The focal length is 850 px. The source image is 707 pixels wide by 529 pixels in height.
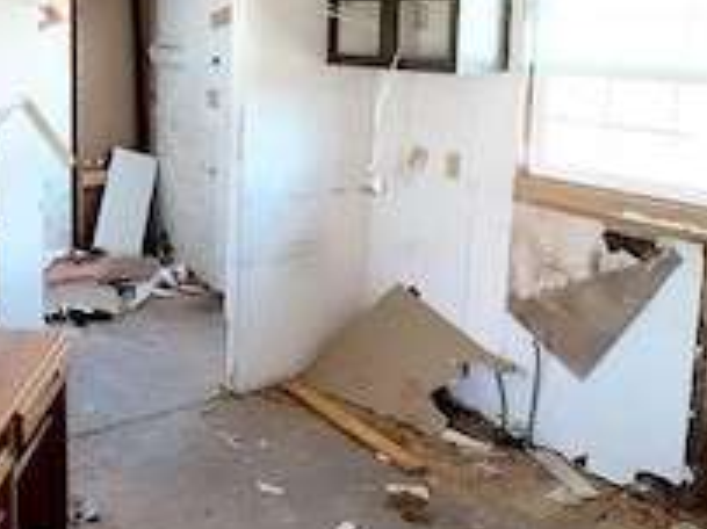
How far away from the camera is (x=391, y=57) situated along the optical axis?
3.62 meters

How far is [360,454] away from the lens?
361cm

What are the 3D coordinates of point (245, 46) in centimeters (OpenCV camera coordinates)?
(-49, -96, 363)

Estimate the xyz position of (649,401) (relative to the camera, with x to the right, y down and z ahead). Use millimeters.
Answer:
(1024, 468, 3515)

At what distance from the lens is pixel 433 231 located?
406cm

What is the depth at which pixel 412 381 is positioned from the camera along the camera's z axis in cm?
397

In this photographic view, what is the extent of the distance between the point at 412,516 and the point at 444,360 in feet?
2.90

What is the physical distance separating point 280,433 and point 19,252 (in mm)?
1331

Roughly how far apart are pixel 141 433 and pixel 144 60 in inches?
120

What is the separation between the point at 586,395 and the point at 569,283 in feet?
1.43

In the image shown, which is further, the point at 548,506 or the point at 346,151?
the point at 346,151

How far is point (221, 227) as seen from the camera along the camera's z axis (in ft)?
17.2

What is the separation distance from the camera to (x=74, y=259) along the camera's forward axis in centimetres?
546

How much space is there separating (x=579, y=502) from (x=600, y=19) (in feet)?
5.89

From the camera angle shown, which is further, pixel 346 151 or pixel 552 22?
pixel 346 151

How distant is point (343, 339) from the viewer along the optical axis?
167 inches

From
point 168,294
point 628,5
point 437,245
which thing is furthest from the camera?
point 168,294

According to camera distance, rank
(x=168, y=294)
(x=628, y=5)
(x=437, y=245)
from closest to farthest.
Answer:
(x=628, y=5)
(x=437, y=245)
(x=168, y=294)

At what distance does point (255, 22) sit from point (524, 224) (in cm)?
141

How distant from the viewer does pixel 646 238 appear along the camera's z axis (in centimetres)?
339

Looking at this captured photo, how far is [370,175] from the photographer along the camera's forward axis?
13.7ft

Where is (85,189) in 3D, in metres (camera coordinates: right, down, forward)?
(-1.89, -0.52, 5.67)
